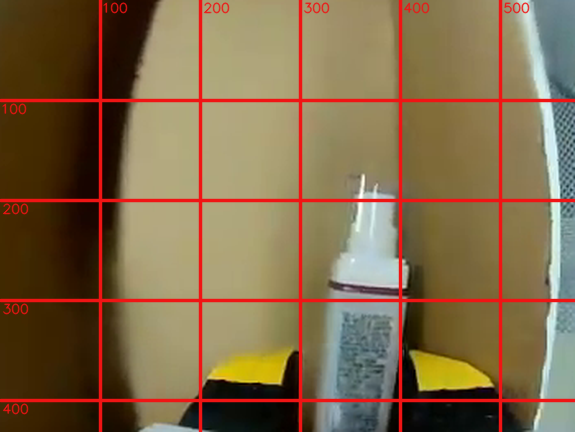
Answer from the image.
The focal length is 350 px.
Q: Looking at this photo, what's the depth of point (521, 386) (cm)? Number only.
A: 6.2
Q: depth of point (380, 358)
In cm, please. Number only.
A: 11.4
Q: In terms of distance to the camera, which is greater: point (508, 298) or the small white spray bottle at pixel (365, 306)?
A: small white spray bottle at pixel (365, 306)
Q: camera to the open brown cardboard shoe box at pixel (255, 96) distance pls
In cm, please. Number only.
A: 14.6
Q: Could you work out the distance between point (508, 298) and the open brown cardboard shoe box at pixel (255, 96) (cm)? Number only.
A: 12.6
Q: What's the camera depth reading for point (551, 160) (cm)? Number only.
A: 5.9
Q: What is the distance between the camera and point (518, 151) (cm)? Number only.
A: 6.9
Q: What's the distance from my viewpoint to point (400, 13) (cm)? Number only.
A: 14.3
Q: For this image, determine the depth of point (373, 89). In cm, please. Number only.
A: 15.0
